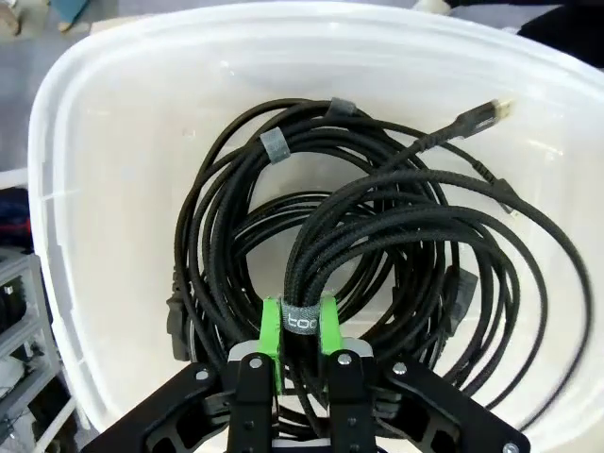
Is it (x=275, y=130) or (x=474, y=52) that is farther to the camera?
(x=275, y=130)

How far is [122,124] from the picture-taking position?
0.152 metres

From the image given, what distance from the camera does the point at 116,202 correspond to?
0.174 meters

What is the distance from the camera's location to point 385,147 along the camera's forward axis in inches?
6.61

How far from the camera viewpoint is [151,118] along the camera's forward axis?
0.176 meters

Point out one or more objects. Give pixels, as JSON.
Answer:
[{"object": "tied cable", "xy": [377, 223]}]

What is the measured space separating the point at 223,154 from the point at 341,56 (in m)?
0.099

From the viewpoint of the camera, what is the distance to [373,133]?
17.3 centimetres

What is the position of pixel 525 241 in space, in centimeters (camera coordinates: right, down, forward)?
(16.8, 0.6, 21.8)

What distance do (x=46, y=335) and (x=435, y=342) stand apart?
1.584 m

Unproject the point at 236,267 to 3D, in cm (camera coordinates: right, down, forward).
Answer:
(-3.6, 2.0, 19.1)

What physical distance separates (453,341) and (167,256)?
0.221 metres

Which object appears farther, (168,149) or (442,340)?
(168,149)

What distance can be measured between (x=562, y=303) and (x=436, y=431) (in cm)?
20.9

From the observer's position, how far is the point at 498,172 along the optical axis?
20.4 cm

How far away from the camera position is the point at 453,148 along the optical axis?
185 mm

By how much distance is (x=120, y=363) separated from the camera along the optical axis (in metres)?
0.166

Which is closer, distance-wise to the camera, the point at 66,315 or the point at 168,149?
the point at 66,315
